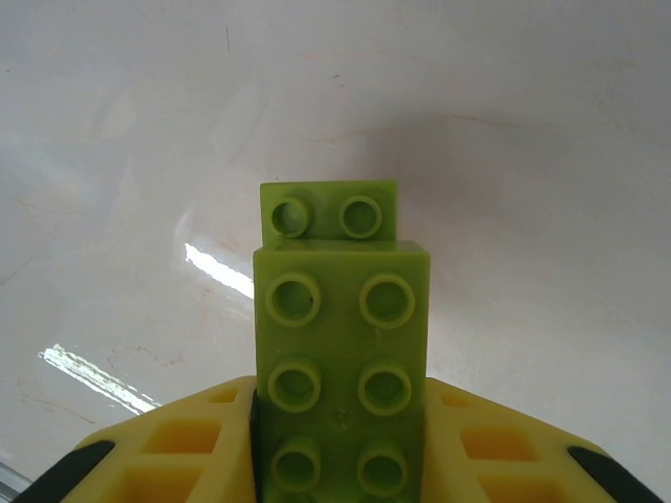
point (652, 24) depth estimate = 12.2 cm
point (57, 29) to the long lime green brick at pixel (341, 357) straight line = 16.3 cm
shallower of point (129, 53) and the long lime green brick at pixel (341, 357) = the long lime green brick at pixel (341, 357)
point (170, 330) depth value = 17.4 cm
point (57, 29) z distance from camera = 15.1 cm
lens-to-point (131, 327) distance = 17.7 cm
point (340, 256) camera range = 7.4 cm
